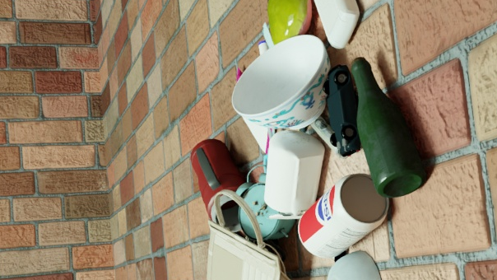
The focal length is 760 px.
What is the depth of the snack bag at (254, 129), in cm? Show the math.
Edge pixels: (237, 67), (266, 154)
True span: about 15.5 cm
Span in pixels = sqrt((266 - 237)^2 + (154 - 67)^2) = 92 px
Depth = focal length * true span / span in pixels = 760 * 15.5 / 92 = 128.0 cm
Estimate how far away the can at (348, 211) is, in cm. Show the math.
Edge pixels: (302, 245), (374, 185)
True span: about 11.4 cm
Span in pixels = sqrt((374 - 302)^2 + (245 - 185)^2) = 94 px
Depth = focal length * true span / span in pixels = 760 * 11.4 / 94 = 92.2 cm
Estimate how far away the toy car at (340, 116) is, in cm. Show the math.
Edge pixels: (338, 65), (347, 156)
True span: about 11.3 cm
Span in pixels = sqrt((347 - 338)^2 + (156 - 65)^2) = 91 px
Depth = focal length * true span / span in pixels = 760 * 11.3 / 91 = 94.4 cm
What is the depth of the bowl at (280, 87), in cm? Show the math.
Edge pixels: (231, 95), (326, 95)
True span: about 12.7 cm
Span in pixels = 326 - 231 = 95 px
Depth = focal length * true span / span in pixels = 760 * 12.7 / 95 = 101.6 cm
